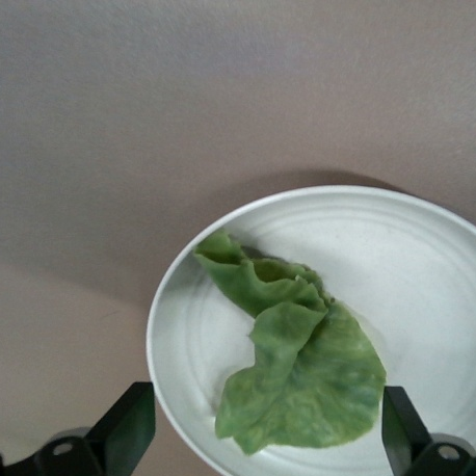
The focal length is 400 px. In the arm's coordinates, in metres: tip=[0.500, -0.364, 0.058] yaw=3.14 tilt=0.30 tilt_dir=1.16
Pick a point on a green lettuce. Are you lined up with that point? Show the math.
Green lettuce: at (310, 390)
Where the gripper would land: (279, 363)
Gap right in the image ~ 0.014 m
Gap up in the image ~ -0.023 m
Image right, in the arm's axes = (cos(yaw), sin(yaw)) = (cos(3.14), sin(3.14)) = (-1.000, 0.002)
Image up, in the arm's axes = (-sin(yaw), cos(yaw)) = (-0.002, -1.000)
Move = gap right * image right + gap up * image up = 0.014 * (-1.000, 0.002) + (-0.023) * (-0.002, -1.000) = (-0.014, 0.023) m
Goal = tip + move = (0.500, -0.364) + (-0.014, 0.023) = (0.486, -0.341) m
Distance to move = sqrt((-0.014)**2 + 0.023**2) = 0.027 m
Lined up (within 0.02 m)? 0.027 >= 0.02, so no
